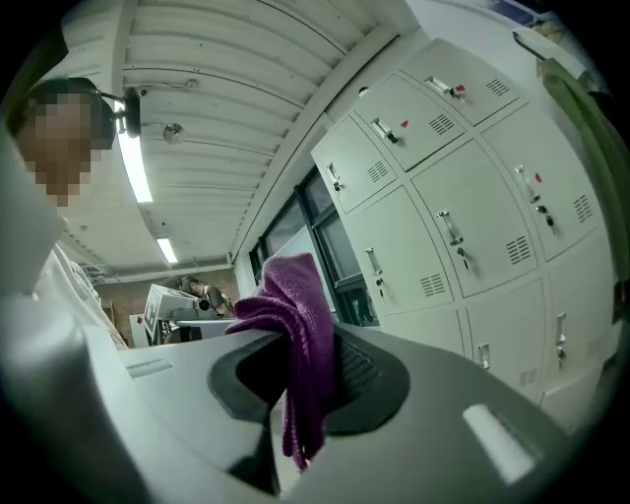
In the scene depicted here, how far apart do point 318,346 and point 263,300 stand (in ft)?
0.144

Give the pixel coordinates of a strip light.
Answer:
[131, 166]

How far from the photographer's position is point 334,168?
2.199ft

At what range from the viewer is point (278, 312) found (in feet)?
0.278

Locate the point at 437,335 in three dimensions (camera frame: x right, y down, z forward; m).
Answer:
(0.443, 0.299, 0.393)

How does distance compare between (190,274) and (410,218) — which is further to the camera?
(190,274)

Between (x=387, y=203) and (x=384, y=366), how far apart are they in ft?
1.863

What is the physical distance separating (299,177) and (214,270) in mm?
4019

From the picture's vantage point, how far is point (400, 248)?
1.603ft

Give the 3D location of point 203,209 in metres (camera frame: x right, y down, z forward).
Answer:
(-1.883, -0.722, 2.192)

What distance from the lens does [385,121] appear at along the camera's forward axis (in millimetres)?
449

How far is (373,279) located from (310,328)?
0.558 m

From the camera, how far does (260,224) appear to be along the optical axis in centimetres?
288.3

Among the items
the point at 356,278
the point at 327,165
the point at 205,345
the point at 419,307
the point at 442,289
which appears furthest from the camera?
the point at 356,278

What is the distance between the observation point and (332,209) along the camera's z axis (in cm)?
166.0

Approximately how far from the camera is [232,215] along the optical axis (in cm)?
269.7

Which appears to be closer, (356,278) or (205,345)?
(205,345)

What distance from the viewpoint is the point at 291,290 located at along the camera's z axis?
89 mm
